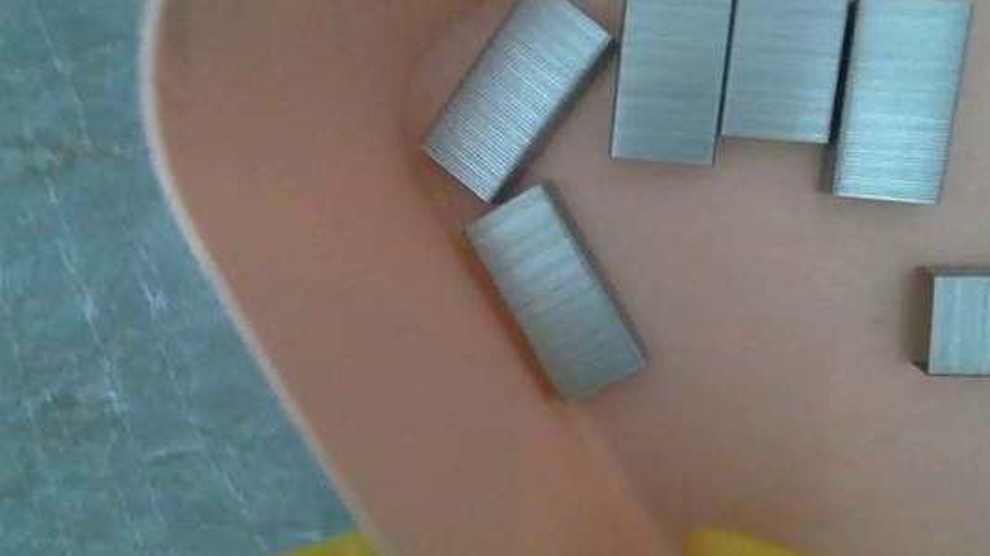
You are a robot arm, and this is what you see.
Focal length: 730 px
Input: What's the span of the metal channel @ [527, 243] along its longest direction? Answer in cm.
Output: It's about 2.8 cm long.
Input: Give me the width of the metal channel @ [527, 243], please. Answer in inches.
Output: Something like 0.5 in.
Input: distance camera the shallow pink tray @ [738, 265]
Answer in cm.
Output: Estimated at 9.6 cm.
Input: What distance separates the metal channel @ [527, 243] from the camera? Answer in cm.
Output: Its depth is about 9.6 cm.
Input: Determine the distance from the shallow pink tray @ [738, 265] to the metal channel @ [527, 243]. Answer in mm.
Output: My estimate is 28 mm.
